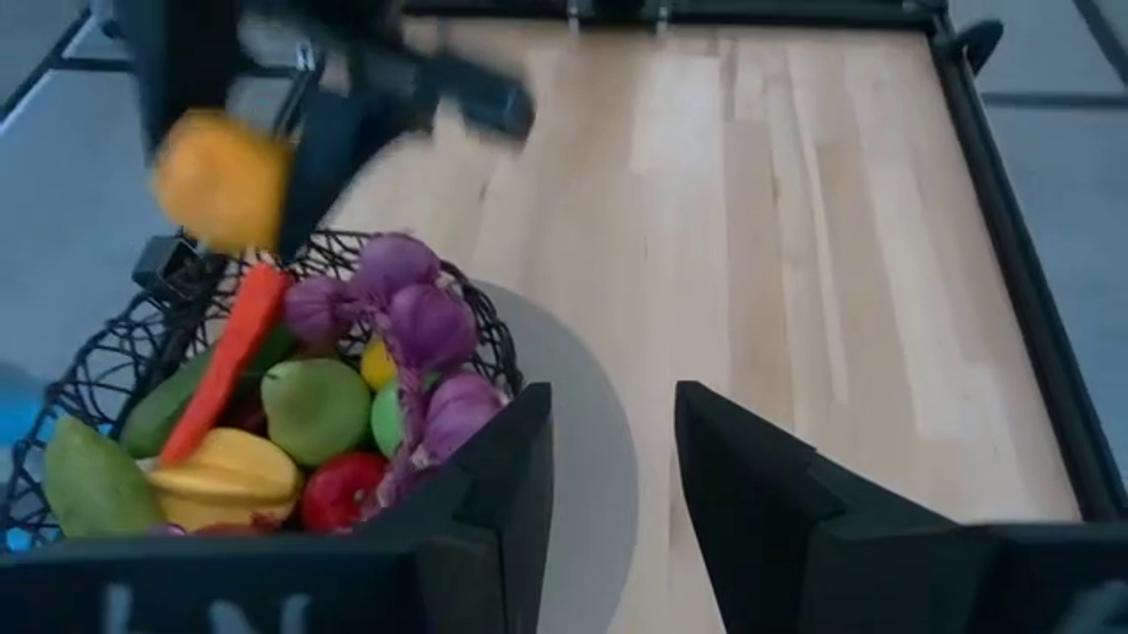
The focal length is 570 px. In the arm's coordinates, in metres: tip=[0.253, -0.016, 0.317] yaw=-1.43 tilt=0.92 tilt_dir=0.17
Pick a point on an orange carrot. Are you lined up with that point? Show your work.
Orange carrot: at (265, 284)
Where the gripper would land if lowered straight down: (597, 598)
Error right in the image ≈ -0.197 m
Error up in the image ≈ 0.155 m
Image right, in the arm's axes = (cos(yaw), sin(yaw)) = (cos(-1.43), sin(-1.43)) = (0.140, -0.990)
Image up, in the arm's axes = (-sin(yaw), cos(yaw)) = (0.990, 0.140)
Move = error right × image right + error up × image up = -0.197 × (0.140, -0.990) + 0.155 × (0.990, 0.140) = (0.126, 0.217) m
New position = tip + move = (0.253, -0.016) + (0.126, 0.217) = (0.379, 0.201) m
Distance to move = √(0.126² + 0.217²) = 0.251 m
Lined up (within 0.02 m)? 0.251 ≥ 0.02, so no
